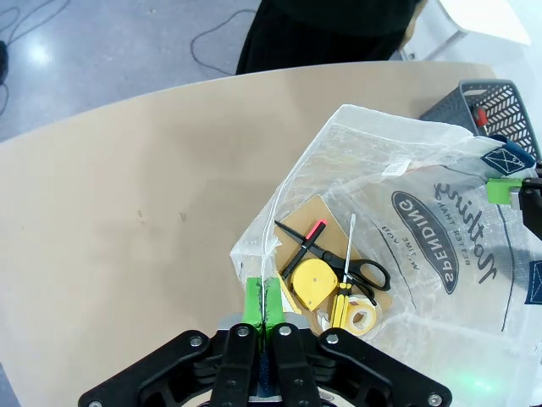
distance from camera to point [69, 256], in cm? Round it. About 36 cm from the camera.
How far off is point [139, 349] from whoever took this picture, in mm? About 363 mm.
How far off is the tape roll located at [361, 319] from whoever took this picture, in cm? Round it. About 37 cm.
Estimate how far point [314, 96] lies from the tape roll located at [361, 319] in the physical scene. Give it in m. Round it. ~0.35 m
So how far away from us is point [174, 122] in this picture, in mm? Roughly 415 mm from the viewpoint.
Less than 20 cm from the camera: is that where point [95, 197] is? No
